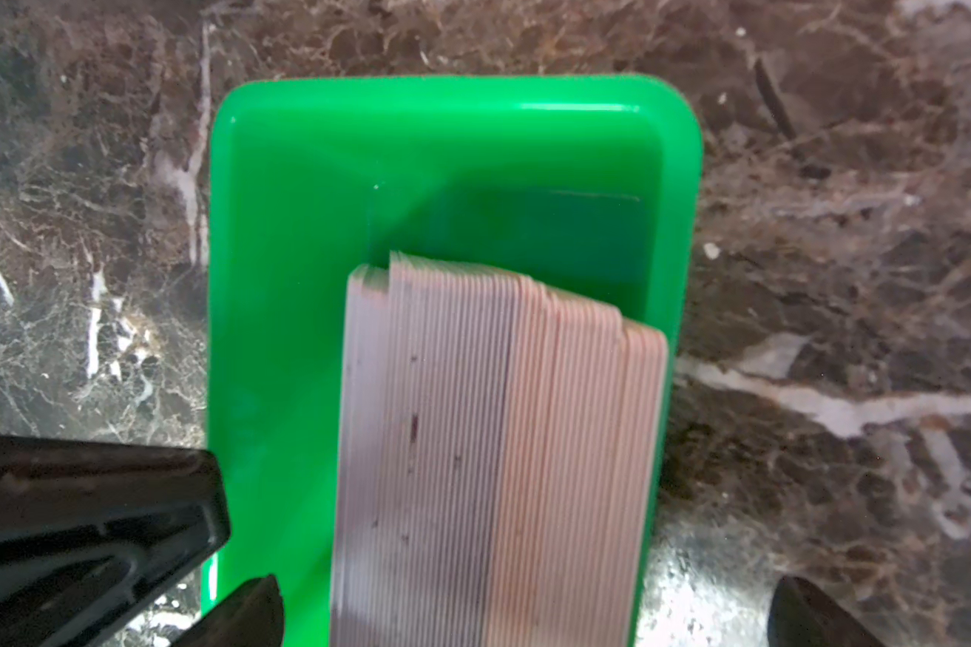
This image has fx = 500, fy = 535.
[request] What's the spacing between the jaw tips and the credit cards?
[A] 0.006 m
[B] 0.032 m
[C] 0.018 m
[D] 0.010 m
[reply] B
